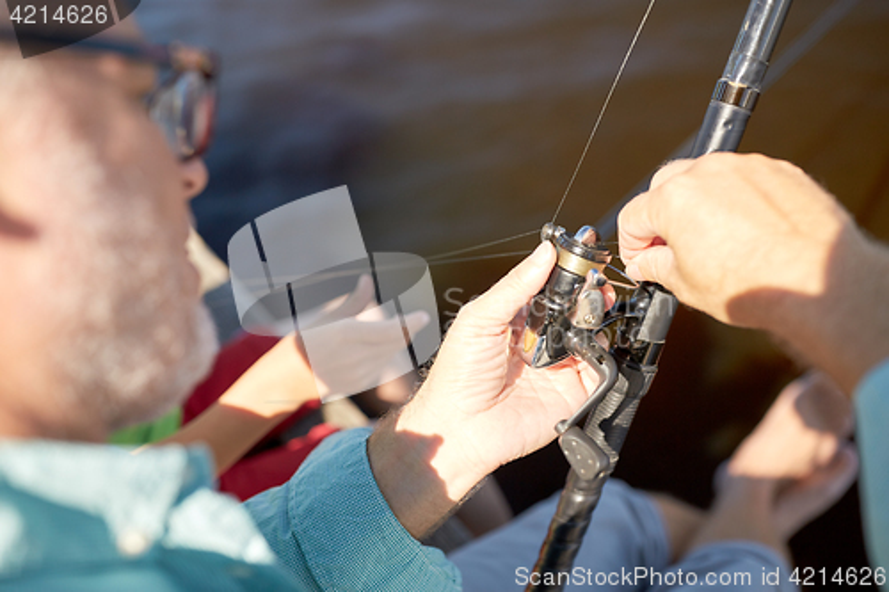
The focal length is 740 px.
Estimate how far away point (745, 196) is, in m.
0.345
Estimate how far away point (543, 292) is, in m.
0.411
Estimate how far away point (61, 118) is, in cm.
30.5
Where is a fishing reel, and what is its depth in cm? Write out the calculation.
Pixel: (575, 335)
Edges: (562, 228), (585, 479)
Size in the image = √((585 − 562)² + (479 − 228)²) = 252 px
Physical size ≈ 13.5 cm
Distance from the camera = focal length × physical size ÷ size in the image = 740 × 13.5 ÷ 252 = 39.6 cm
